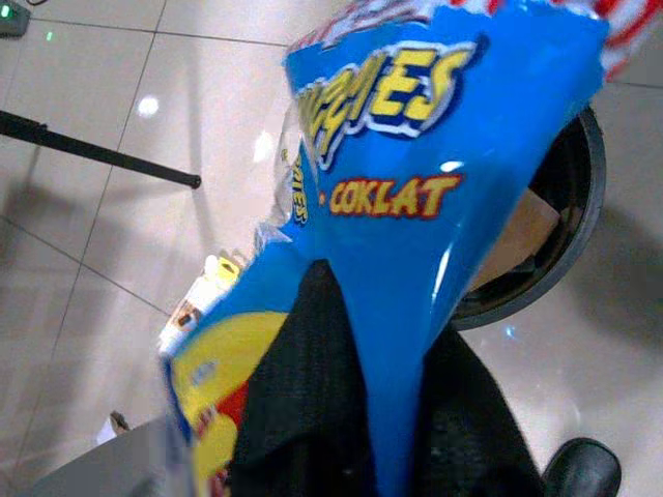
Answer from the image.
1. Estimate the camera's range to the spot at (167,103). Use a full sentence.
The estimated depth of the spot at (167,103) from the camera is 36.2 in.
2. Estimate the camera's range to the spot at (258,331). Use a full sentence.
The estimated depth of the spot at (258,331) from the camera is 4.1 in.
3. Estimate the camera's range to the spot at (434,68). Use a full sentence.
The estimated depth of the spot at (434,68) from the camera is 2.8 in.
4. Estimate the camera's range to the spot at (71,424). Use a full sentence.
The estimated depth of the spot at (71,424) from the camera is 37.4 in.
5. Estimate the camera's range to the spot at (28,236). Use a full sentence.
The estimated depth of the spot at (28,236) from the camera is 43.7 in.
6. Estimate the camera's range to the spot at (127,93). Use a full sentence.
The estimated depth of the spot at (127,93) from the camera is 38.7 in.
